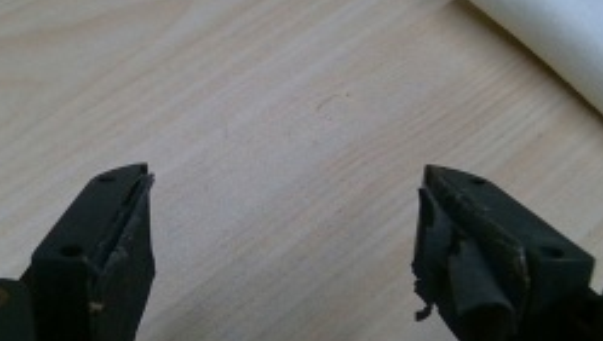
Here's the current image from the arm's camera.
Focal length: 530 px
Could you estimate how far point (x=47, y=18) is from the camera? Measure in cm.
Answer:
15.9 centimetres or so.
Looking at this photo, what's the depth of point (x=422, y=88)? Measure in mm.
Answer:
Looks like 165 millimetres.
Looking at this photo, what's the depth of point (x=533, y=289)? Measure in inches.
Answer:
That's 2.9 inches.
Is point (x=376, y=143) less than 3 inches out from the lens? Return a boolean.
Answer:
false
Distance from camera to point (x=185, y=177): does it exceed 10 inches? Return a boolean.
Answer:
false
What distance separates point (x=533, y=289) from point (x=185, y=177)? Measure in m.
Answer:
Close to 0.089 metres.
